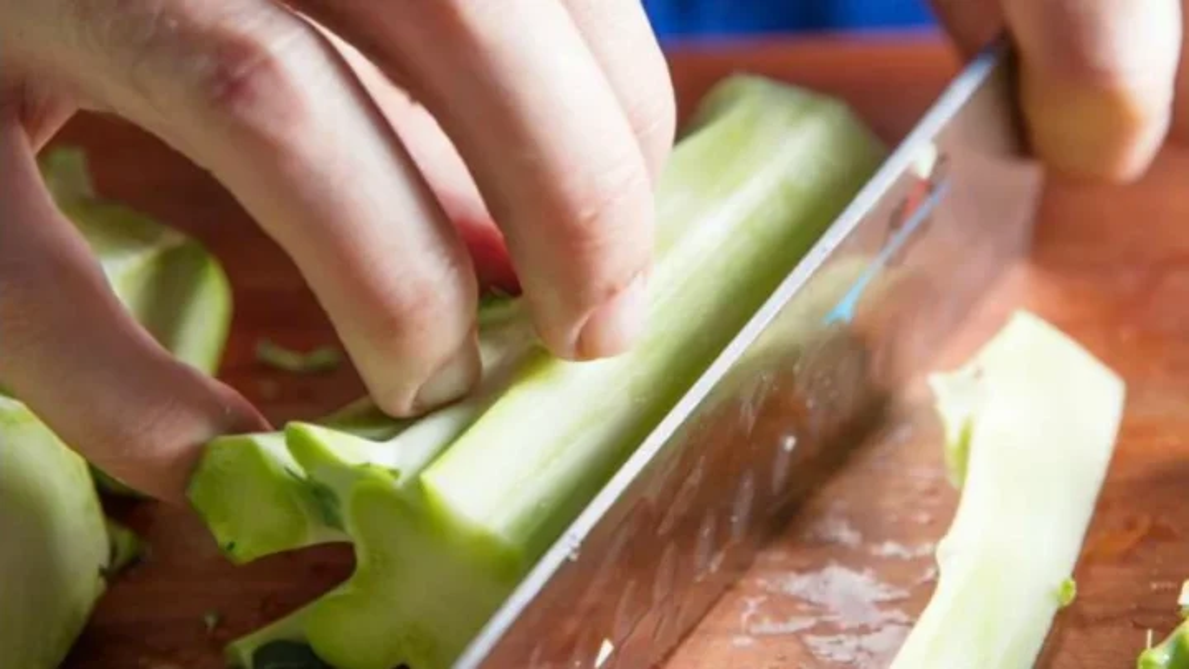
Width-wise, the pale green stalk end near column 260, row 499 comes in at 0.7 in.
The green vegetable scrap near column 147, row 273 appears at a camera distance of 16.0 in.
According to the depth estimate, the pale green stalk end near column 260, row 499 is 13.3 in from the camera.
